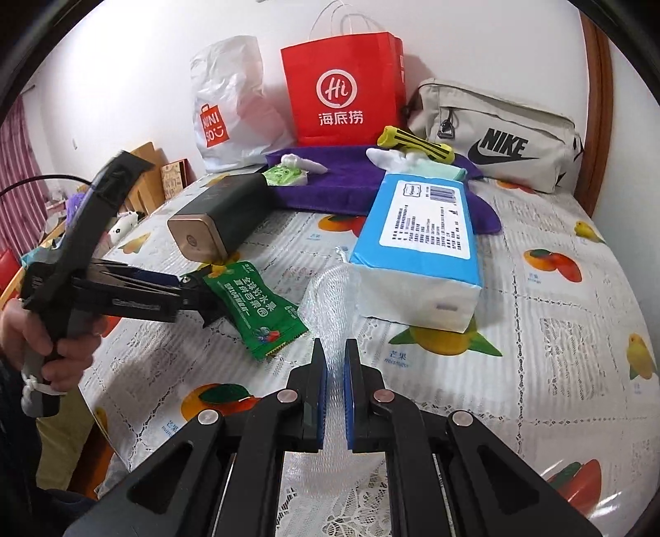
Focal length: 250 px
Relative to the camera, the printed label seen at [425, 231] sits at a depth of 6.9 inches.
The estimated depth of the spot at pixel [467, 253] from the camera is 6.1 inches.
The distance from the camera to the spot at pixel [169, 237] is 13.6 inches.
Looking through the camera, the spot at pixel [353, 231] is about 11.3 inches away.
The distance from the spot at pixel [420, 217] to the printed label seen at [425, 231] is 0.7 inches.
